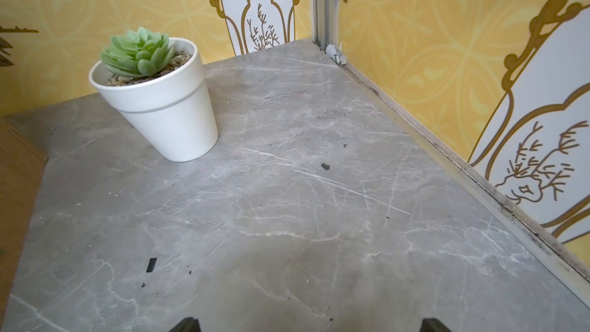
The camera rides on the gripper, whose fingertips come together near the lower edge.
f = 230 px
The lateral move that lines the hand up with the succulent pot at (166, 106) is thirteen centimetres left.
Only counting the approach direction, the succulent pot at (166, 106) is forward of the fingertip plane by sixteen centimetres.
